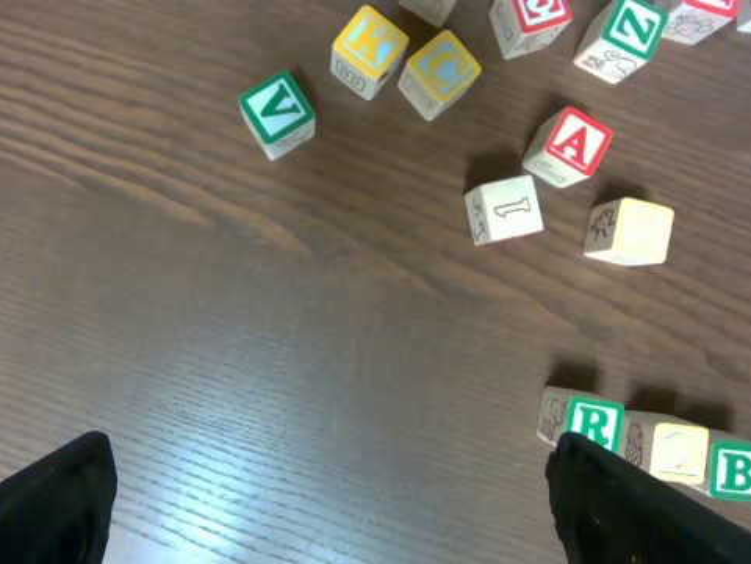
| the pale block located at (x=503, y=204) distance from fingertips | 0.207 metres |
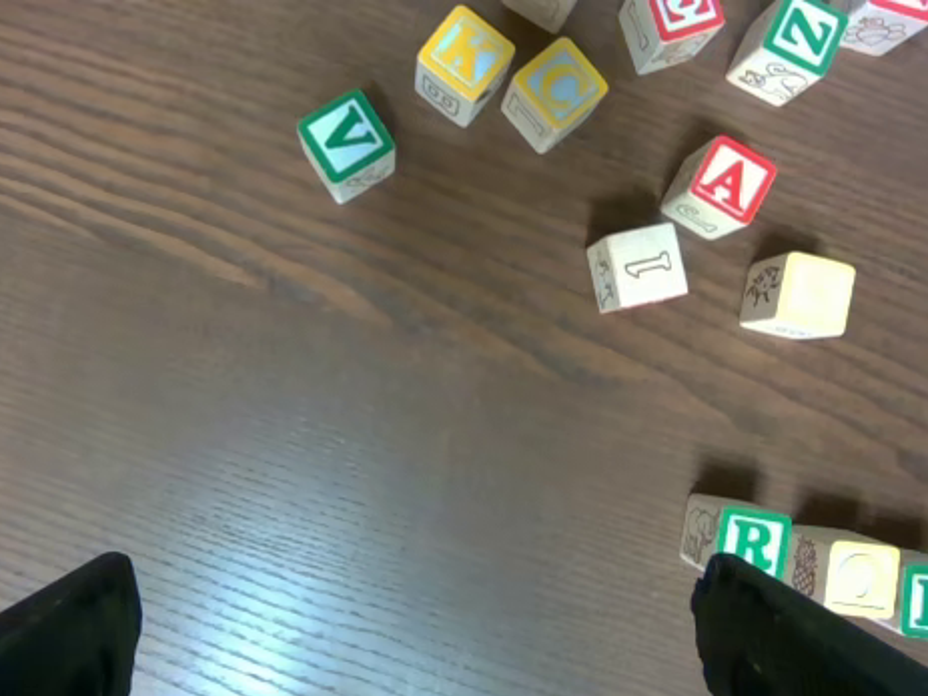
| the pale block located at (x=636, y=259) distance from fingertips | 0.207 metres |
